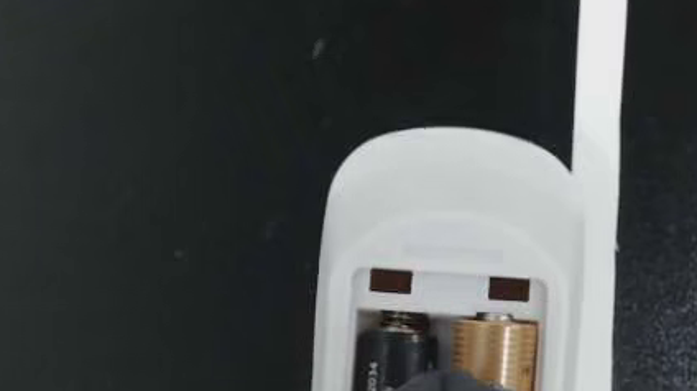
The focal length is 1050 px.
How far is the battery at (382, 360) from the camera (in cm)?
17.3
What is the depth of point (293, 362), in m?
0.195
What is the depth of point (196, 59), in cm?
19.7
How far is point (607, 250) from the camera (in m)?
0.196
